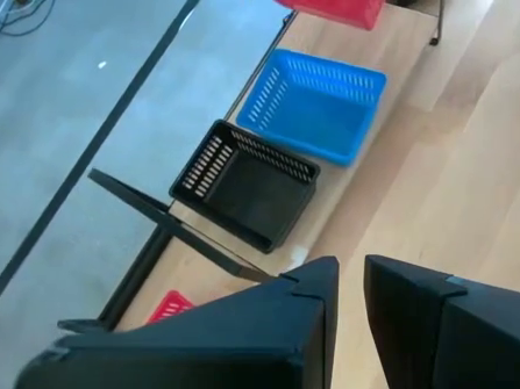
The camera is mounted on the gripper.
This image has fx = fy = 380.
[request] Need the vertical delta between the gripper's pointing axis and the blue basket at (x=313, y=99) in tool coordinates. Measure in inches. Roughly is fine.
[reply] up by 1
[request] Please say whether the black basket at (x=243, y=184) lies to the right of the robot's hand.
[reply] no
[request] how to center the jaws on the red basket at (x=173, y=296)? left or right, up or down, how much
Measure in inches. Roughly is fine.
[reply] left by 7; down by 8
[request] How much reach is still needed along the approach axis to get level with the blue basket at (x=313, y=99) (inches)? Roughly is fine. Digits only.
[reply] 17
[request] Along the gripper's pointing direction, would the black basket at (x=243, y=184) lie beyond a 10 in advance?
[reply] yes
[request] Would a move to the left bring the gripper in line with the blue basket at (x=313, y=99)?
[reply] yes
[request] Need depth of the red basket at (x=173, y=296) from the camera. Measure in inches. Roughly is fine. Digits only.
[reply] 18
